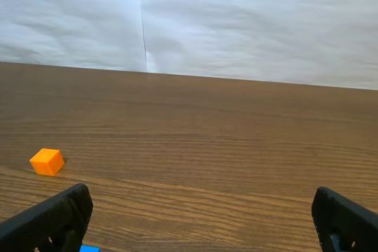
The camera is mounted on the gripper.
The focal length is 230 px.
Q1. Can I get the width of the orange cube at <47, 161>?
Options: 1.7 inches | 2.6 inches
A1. 1.7 inches

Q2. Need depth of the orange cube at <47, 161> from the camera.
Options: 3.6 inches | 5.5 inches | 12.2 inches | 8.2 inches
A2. 12.2 inches

